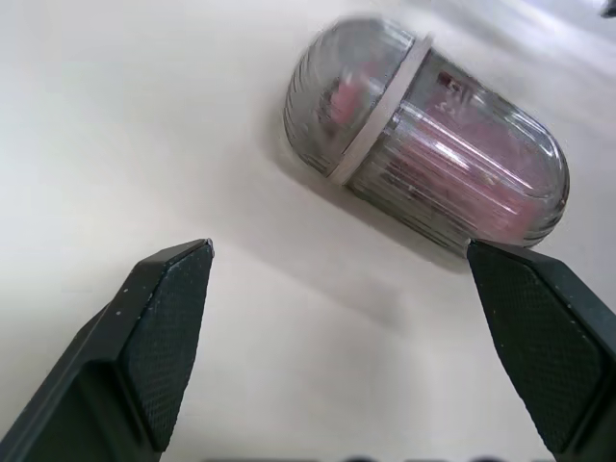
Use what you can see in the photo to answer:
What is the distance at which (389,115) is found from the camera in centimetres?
11.7

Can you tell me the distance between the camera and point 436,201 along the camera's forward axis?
12.2 cm

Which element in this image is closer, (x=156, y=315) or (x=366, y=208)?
(x=156, y=315)

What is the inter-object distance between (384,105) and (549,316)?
7.7 centimetres

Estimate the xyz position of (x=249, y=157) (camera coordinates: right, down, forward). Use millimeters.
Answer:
(-20, -26, 131)

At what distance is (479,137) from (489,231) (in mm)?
31

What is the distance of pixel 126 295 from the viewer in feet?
0.216

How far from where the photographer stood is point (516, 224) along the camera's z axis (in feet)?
0.396

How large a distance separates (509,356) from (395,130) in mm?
71

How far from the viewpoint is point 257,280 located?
0.112 meters

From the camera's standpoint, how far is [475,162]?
0.119m

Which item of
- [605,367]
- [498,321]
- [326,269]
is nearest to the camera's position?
[605,367]

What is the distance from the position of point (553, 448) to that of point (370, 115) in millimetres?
94

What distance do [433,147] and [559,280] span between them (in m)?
0.061

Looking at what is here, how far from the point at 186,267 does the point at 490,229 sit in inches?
3.74

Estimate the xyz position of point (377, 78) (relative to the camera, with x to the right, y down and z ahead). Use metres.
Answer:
(0.022, -0.049, 0.119)

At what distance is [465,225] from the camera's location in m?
0.123

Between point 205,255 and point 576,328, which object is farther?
point 205,255

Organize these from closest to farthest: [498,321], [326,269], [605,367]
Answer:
[605,367] < [498,321] < [326,269]

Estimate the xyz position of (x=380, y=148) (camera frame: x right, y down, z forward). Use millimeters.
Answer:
(23, -26, 119)

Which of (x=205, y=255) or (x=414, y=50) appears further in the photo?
(x=414, y=50)

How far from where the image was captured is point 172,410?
7.0cm

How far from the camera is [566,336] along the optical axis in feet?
0.203
